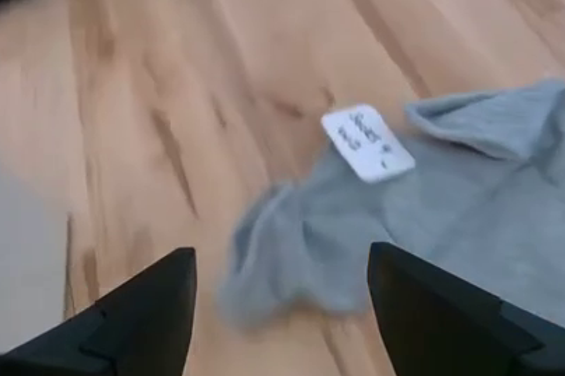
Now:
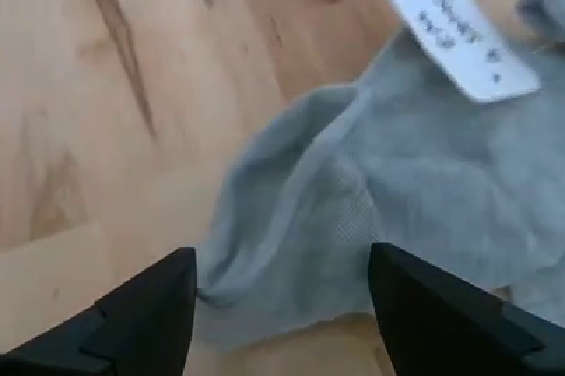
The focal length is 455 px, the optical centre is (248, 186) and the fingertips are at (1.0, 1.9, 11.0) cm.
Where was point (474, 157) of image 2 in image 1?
[374, 212]
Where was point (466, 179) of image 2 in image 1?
[366, 226]
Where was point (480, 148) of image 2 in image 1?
[377, 206]
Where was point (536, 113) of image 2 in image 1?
[411, 182]
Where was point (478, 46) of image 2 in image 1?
[378, 144]
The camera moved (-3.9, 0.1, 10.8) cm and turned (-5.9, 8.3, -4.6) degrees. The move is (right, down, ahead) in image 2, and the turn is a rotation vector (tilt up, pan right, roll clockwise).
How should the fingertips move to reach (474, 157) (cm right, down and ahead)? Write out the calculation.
In image 1: (374, 212)
Lens distortion: small
Corrected for the turn = (374, 212) rotated by (5.9, -8.3, 4.6) degrees = (305, 172)
Parallax in x = 305 - 474 = -169 px
Pixels from centre = 305 - 248 = 57 px
Depth = (focal length * move right - pixels from centre * move ahead) / parallax = (455 * (-3.9) - 57 * 10.8) / (-169) = (-1774.5 - 615.6) / (-169) = -2390.1 / (-169) = 14.1 cm
Right of the camera = (x - centre x) * depth / focal length = (474 - 248) * 14.1 / 455 = 7.0 cm
Down from the camera = (y - centre y) * depth / focal length = (157 - 186) * 14.1 / 455 = -0.9 cm
Offset = (right, down, depth) - fingertips = (7.0, -0.9, 14.1) - (1.0, 1.9, 11.0) = (6.0, -2.8, 3.1) cm
Would closing now pinch that exact spot? no
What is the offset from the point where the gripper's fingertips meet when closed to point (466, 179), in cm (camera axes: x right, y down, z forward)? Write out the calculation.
In image 1: (366, 226)
Lens distortion: small
Corrected for the turn = (366, 226) rotated by (5.9, -8.3, 4.6) degrees = (296, 185)
Parallax in x = 296 - 466 = -170 px
Pixels from centre = 296 - 248 = 48 px
Depth = (focal length * move right - pixels from centre * move ahead) / parallax = (455 * (-3.9) - 48 * 10.8) / (-170) = (-1774.5 - 518.4) / (-170) = -2292.9 / (-170) = 13.5 cm
Right of the camera = (x - centre x) * depth / focal length = (466 - 248) * 13.5 / 455 = 6.5 cm
Down from the camera = (y - centre y) * depth / focal length = (179 - 186) * 13.5 / 455 = -0.2 cm
Offset = (right, down, depth) - fingertips = (6.5, -0.2, 13.5) - (1.0, 1.9, 11.0) = (5.5, -2.1, 2.5) cm
Would closing now pinch that exact spot? no
